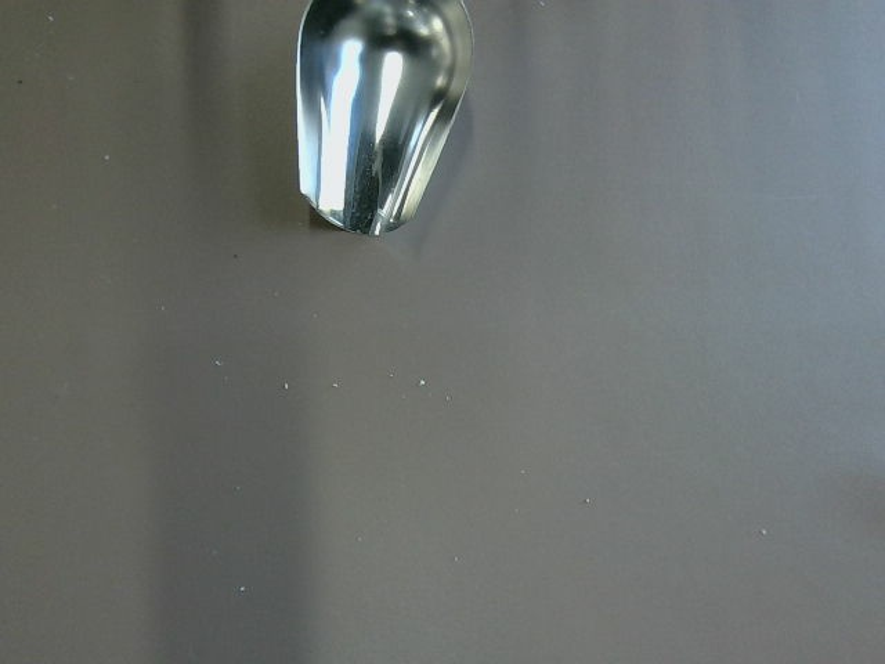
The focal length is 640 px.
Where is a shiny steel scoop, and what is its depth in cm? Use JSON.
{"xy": [382, 62], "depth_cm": 36.4}
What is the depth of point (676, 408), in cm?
38.4
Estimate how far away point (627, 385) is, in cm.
38.4
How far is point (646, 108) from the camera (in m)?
0.391
